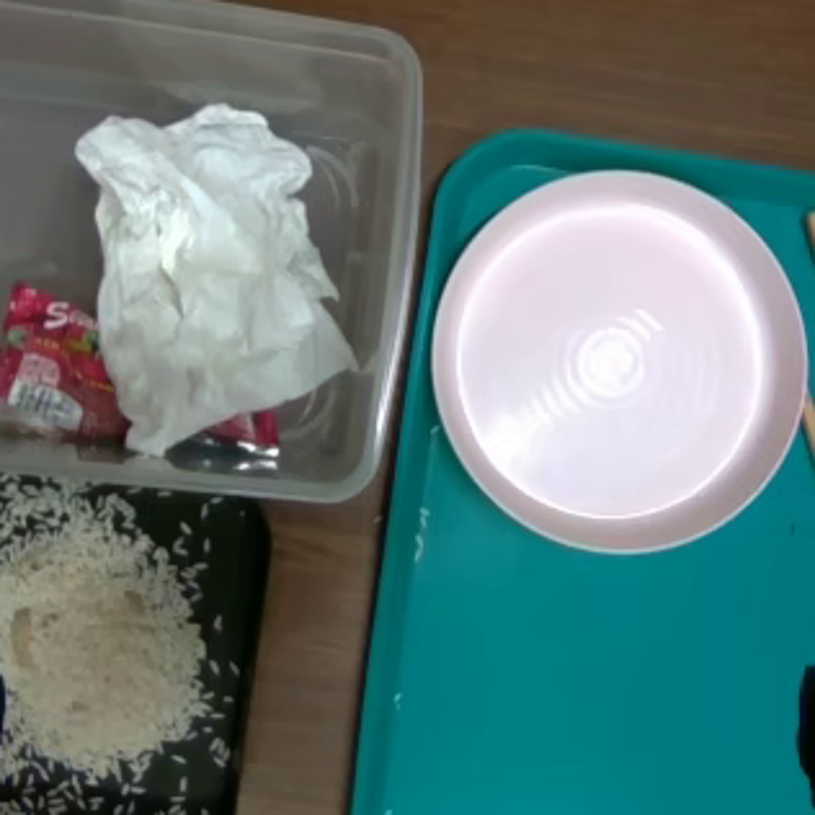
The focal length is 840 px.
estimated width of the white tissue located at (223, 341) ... 9.8 centimetres
